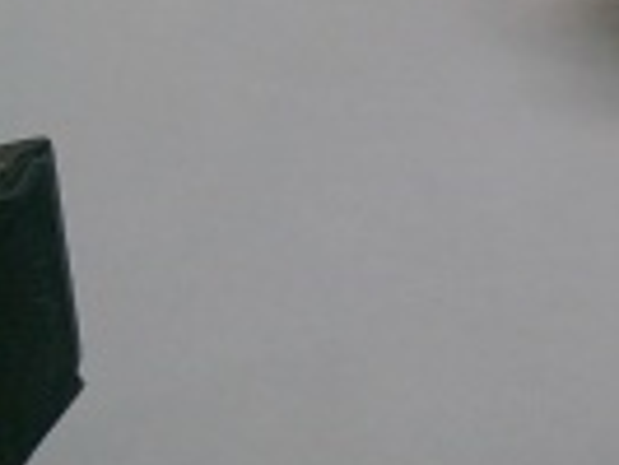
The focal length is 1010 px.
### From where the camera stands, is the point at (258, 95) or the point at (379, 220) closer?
point at (379, 220)

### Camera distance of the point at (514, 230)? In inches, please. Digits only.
8.7

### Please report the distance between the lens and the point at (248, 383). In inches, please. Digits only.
7.4

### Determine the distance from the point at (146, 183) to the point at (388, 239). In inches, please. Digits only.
2.4

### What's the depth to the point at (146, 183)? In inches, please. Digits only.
9.6

